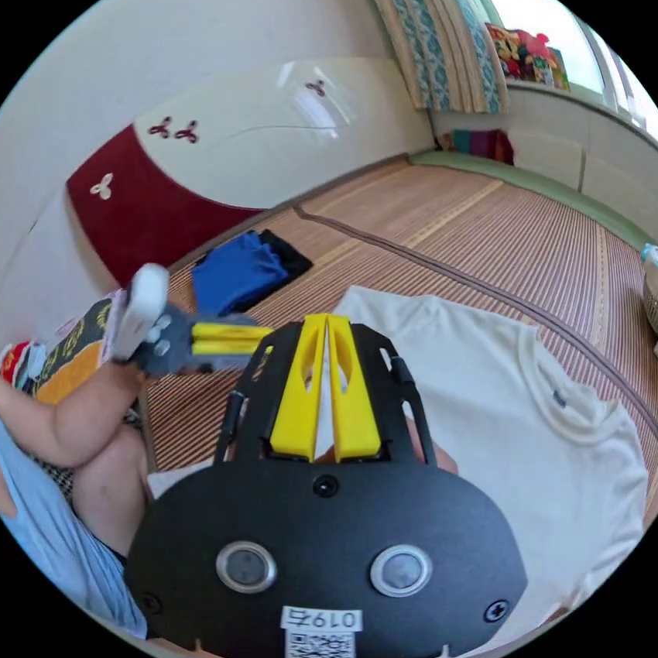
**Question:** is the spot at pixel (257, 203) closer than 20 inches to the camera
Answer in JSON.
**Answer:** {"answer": false}

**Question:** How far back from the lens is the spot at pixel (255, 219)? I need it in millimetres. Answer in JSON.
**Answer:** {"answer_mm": 849}

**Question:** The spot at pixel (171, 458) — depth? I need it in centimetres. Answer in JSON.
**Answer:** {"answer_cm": 32.7}

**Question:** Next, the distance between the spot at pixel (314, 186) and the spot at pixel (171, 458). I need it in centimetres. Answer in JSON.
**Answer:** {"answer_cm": 113.8}

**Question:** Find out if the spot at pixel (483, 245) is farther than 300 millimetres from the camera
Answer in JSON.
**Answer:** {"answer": true}

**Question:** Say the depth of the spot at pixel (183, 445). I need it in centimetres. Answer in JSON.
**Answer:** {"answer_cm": 34.3}

